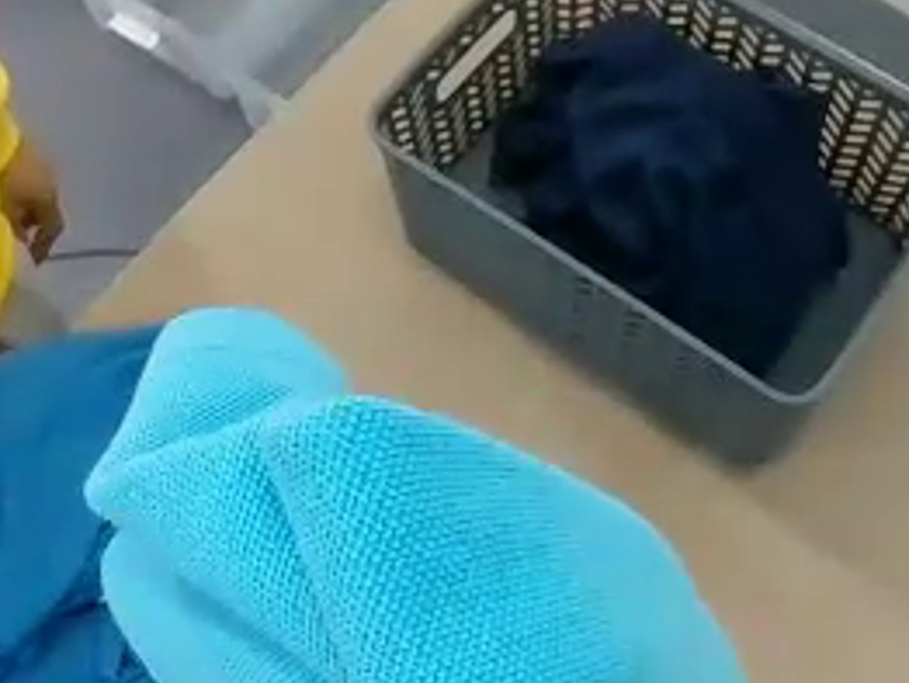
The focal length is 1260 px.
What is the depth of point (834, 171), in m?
0.793
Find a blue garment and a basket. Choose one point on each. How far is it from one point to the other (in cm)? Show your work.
Blue garment: at (660, 161), depth ≈ 68.7 cm
Basket: at (893, 154), depth ≈ 74.5 cm
Offset in the image plane ≈ 15.8 cm
Depth offset = 74.5 - 68.7 = 5.8 cm
Total distance = √(offset in the image plane² + depth offset²) = √(15.8² + 5.8²) = 16.8 cm
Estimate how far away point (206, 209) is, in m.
0.836
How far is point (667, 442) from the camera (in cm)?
75.7
